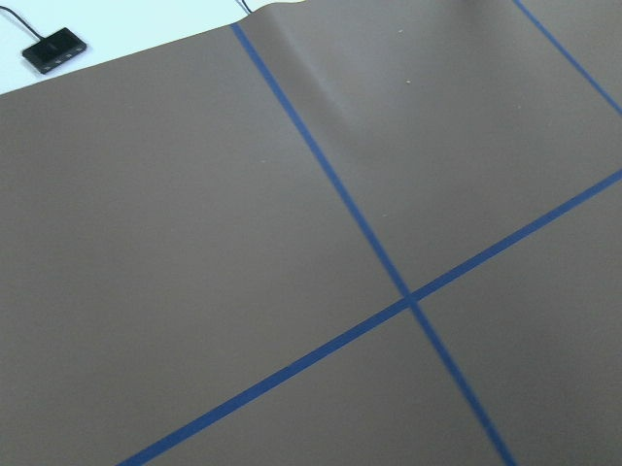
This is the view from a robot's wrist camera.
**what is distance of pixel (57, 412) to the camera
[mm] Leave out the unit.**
384

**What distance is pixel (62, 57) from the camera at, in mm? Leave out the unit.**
587

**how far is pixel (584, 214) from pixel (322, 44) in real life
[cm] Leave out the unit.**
37.6

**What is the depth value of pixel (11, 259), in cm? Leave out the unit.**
43.5

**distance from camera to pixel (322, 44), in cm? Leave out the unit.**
58.0

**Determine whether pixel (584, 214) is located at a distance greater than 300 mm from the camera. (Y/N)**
Y

